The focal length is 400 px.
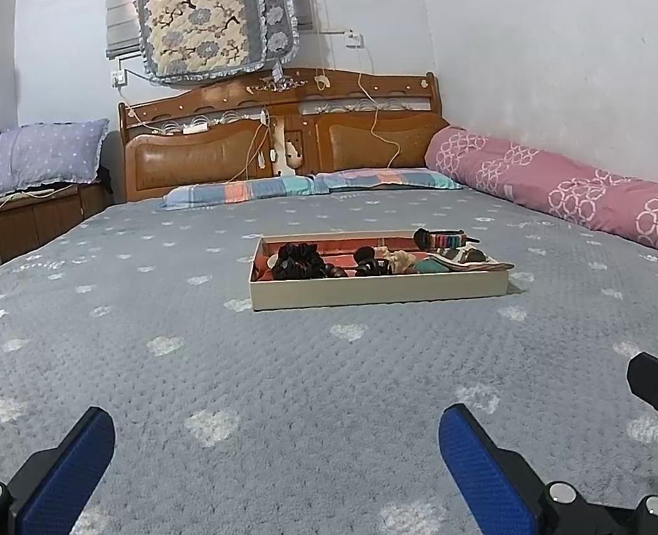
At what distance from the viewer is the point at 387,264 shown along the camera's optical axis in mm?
512

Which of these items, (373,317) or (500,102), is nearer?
(373,317)

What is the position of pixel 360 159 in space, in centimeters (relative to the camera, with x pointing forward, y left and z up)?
(199.9, -17.0, 55.9)

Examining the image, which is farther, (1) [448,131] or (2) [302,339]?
(1) [448,131]

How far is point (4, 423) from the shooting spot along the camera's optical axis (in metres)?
0.221

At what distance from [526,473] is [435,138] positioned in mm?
2046

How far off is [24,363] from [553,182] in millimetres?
1344

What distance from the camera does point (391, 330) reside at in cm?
39.4

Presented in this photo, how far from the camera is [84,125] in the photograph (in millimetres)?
1715

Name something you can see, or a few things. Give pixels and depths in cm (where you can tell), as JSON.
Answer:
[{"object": "shallow cream tray", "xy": [377, 293], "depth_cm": 46.5}, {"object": "multicoloured bracelet", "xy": [448, 241]}, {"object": "grey heart-patterned blanket", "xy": [275, 391], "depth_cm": 29.7}, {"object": "bedside cabinet", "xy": [38, 215], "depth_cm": 156.4}]

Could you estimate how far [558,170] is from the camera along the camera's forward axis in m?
1.134

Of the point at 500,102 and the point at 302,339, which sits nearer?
the point at 302,339

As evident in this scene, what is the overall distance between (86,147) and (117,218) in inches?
26.03

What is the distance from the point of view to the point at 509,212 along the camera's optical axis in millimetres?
1115

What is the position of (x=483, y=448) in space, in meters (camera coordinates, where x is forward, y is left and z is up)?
(0.082, -0.038, -0.042)

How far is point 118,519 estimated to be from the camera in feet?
0.536

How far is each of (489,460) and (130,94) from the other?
93.12 inches

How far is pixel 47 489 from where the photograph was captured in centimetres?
5.6
